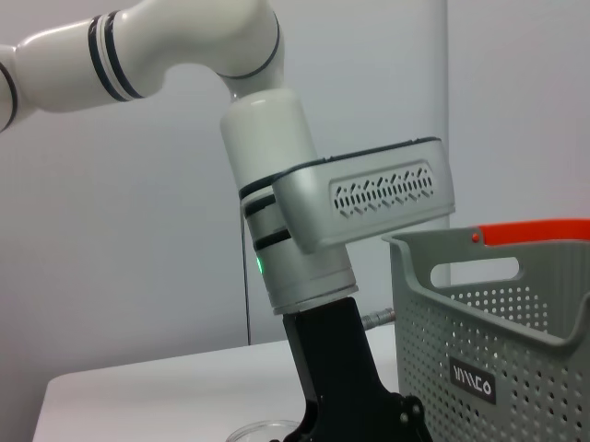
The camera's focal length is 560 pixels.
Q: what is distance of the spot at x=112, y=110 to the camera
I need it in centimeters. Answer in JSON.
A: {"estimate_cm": 82.3}
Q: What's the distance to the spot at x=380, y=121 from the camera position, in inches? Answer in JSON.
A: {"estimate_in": 36.2}
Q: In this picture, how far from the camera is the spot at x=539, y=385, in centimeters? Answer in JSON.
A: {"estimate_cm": 35.2}
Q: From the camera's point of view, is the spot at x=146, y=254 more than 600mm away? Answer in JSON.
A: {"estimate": true}
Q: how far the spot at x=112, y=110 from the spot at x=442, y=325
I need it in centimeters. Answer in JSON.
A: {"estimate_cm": 59.2}
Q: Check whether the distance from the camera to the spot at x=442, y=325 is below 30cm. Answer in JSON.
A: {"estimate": false}
